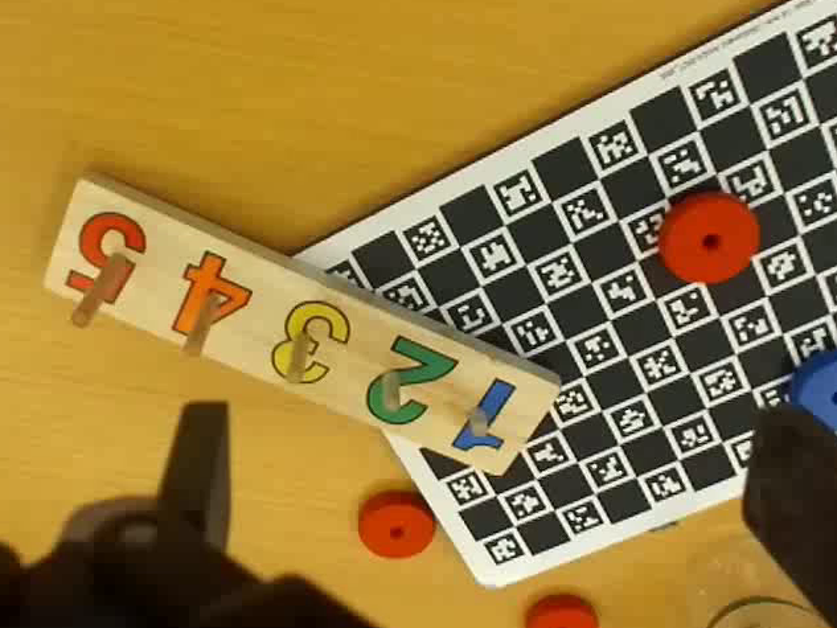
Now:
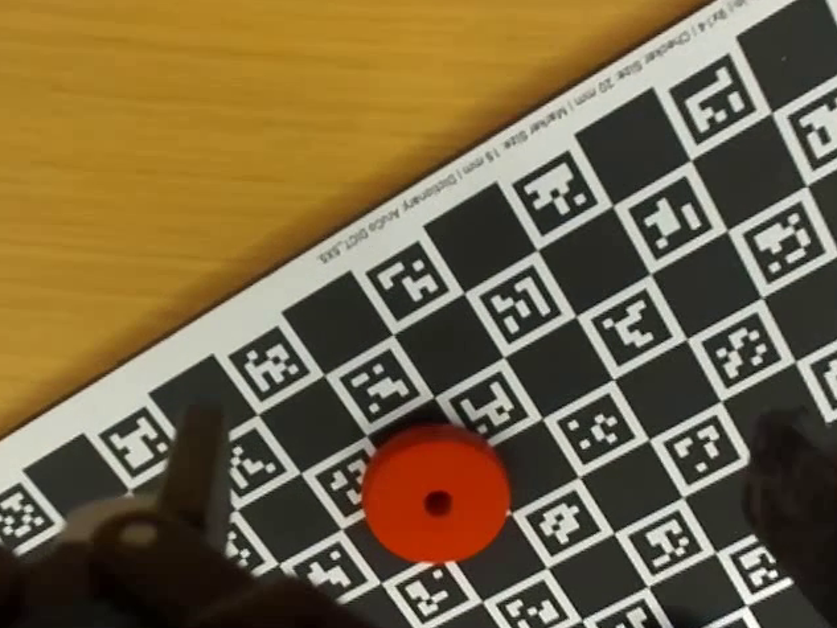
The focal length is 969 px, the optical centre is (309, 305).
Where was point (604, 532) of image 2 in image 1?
[809, 273]
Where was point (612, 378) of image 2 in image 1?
[835, 168]
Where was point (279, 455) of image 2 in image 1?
[607, 207]
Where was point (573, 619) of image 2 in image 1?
[776, 333]
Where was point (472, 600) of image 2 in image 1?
[713, 315]
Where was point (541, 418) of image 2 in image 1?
[783, 192]
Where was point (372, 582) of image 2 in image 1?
[649, 299]
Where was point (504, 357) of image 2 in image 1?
[767, 150]
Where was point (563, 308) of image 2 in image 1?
[812, 119]
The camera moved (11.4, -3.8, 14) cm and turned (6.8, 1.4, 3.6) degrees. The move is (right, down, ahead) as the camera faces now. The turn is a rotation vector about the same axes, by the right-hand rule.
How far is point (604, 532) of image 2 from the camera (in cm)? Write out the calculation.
In image 1: (809, 273)
Lens distortion: small
Corrected for the turn = (809, 273) rotated by (-6.8, -1.4, -3.6) degrees = (781, 358)
Parallax in x = 781 - 604 = 177 px
Pixels from centre = 781 - 309 = 472 px
Depth = (focal length * move right - pixels from centre * move ahead) / parallax = (969 * 11.4 - 472 * 14) / 177 = (11046.6 - 6608) / 177 = 4438.6 / 177 = 25.1 cm
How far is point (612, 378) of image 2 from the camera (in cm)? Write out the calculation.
In image 1: (835, 168)
Lens distortion: small
Corrected for the turn = (835, 168) rotated by (-6.8, -1.4, -3.6) degrees = (793, 254)
Parallax in x = 793 - 612 = 181 px
Pixels from centre = 793 - 309 = 484 px
Depth = (focal length * move right - pixels from centre * move ahead) / parallax = (969 * 11.4 - 484 * 14) / 181 = (11046.6 - 6776) / 181 = 4270.6 / 181 = 23.6 cm
